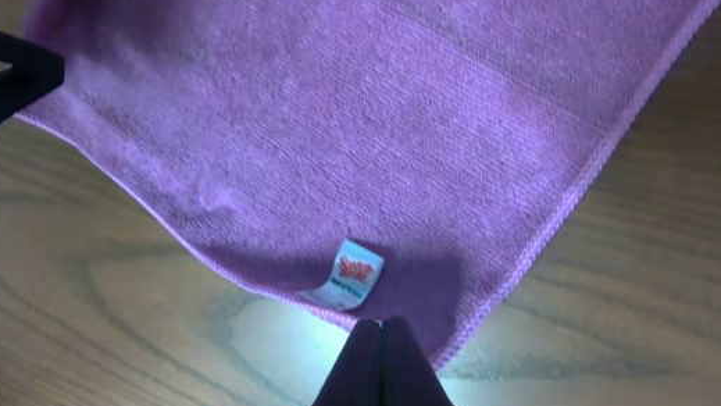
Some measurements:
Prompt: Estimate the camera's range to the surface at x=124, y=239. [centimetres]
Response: 24.7 cm

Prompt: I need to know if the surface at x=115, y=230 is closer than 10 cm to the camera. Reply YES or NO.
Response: NO

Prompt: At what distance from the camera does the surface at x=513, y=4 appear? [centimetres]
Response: 15.9 cm

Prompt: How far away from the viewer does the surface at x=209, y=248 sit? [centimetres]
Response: 21.7 cm

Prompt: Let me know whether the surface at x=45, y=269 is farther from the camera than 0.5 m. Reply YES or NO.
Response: NO

